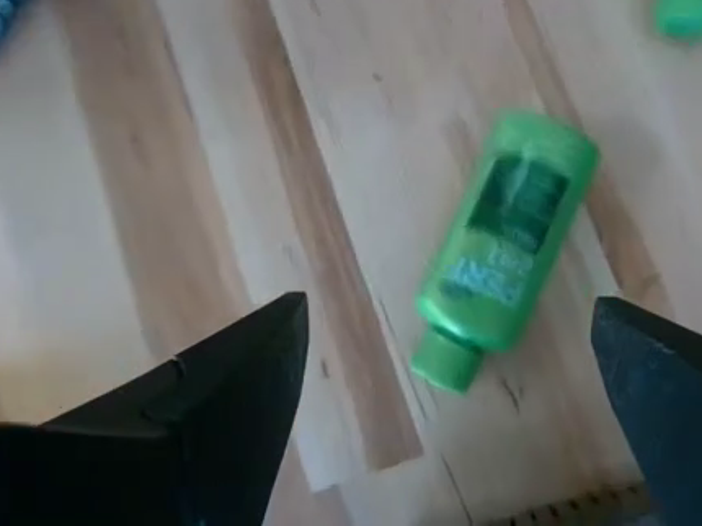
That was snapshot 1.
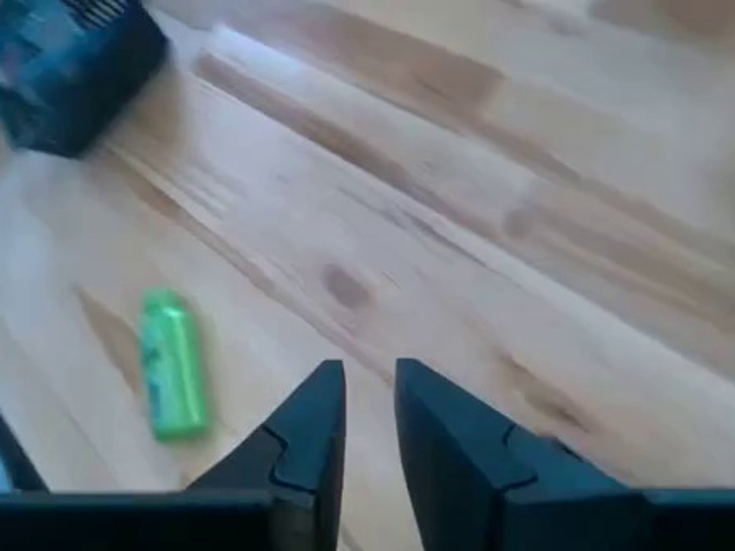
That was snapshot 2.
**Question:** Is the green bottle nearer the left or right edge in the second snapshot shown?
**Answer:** left

